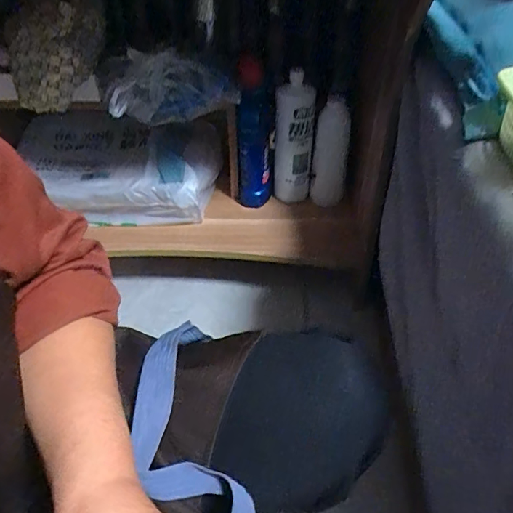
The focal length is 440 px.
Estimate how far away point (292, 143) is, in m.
0.801
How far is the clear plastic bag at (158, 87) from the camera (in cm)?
72.8
